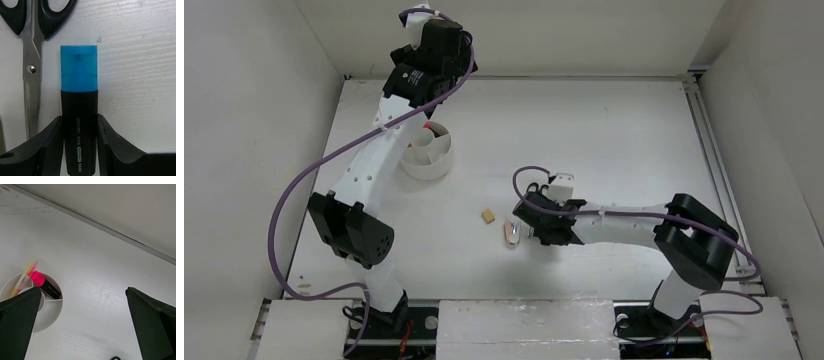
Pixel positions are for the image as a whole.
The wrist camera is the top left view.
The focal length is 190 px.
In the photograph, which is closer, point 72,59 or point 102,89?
point 72,59

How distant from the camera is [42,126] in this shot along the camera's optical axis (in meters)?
0.151

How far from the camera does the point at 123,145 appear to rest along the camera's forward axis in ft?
0.274

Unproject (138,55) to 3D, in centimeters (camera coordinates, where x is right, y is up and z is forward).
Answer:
(3.7, 2.4, 13.8)

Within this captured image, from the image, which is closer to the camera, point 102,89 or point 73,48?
point 73,48

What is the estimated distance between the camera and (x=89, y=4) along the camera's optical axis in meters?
0.133

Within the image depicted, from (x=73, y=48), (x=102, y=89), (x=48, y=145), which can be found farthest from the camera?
(x=102, y=89)

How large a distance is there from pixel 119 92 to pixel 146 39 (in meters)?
0.044

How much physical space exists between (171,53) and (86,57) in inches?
2.53

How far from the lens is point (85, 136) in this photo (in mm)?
135

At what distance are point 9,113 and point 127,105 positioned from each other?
97mm

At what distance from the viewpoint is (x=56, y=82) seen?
0.145 meters

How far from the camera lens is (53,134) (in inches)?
4.01

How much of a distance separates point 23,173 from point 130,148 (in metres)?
0.049

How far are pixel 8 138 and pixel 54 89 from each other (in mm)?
61

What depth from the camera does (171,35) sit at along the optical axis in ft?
0.441

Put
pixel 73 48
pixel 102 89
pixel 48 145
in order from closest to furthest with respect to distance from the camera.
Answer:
1. pixel 48 145
2. pixel 73 48
3. pixel 102 89

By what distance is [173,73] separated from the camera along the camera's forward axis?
0.140 m

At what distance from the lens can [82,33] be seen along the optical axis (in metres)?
0.137

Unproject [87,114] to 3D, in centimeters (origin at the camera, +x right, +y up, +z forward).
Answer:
(0.0, -1.9, 13.1)

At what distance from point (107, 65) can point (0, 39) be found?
0.274 ft

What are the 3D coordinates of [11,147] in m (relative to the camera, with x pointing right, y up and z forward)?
(-0.067, -0.052, 0.158)

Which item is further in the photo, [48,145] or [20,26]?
[20,26]
